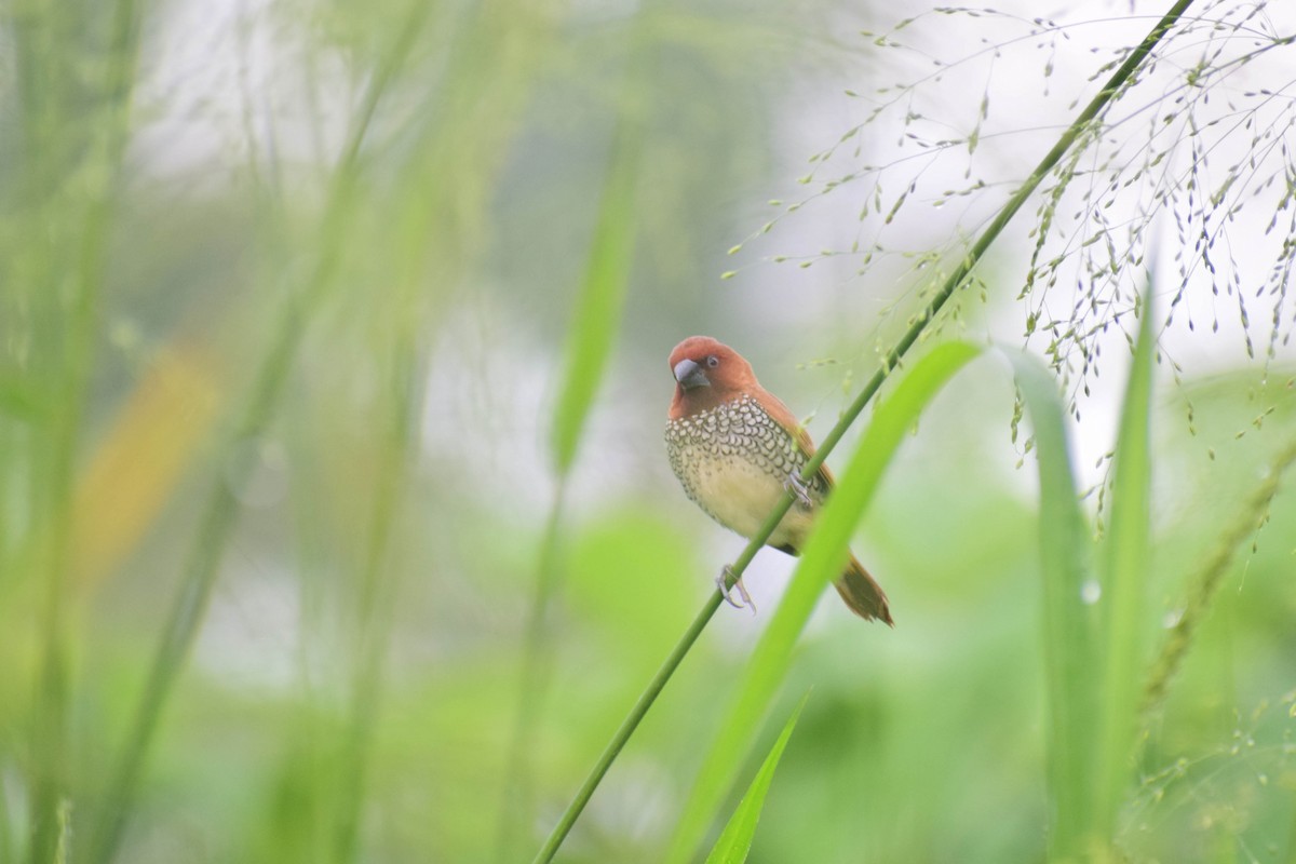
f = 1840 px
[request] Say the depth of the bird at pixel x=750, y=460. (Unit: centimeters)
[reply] Looks like 57.1 centimeters.
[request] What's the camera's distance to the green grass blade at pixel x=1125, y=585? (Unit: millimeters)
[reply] It's about 490 millimeters away.
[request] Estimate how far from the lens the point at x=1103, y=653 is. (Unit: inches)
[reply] Close to 19.0 inches.
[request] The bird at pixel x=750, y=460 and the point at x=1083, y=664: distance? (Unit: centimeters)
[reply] Roughly 13.6 centimeters.
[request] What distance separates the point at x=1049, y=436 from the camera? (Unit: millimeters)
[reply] 487 millimeters from the camera.
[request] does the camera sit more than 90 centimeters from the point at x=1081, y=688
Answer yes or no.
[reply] no
